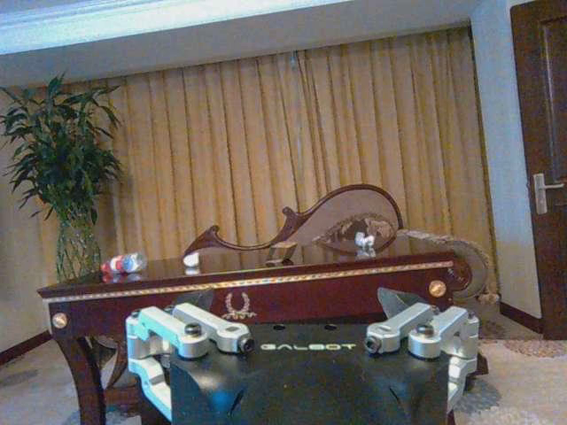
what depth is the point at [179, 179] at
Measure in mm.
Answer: Around 3154 mm.
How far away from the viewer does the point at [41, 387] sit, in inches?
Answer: I'd say 87.4 in.
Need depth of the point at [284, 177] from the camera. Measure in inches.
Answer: About 120.8 in from the camera.
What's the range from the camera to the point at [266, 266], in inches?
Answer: Depth: 38.4 in.
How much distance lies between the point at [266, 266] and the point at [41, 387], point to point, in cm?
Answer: Around 218.2 cm, point to point.
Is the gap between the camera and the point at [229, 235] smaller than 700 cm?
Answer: Yes.
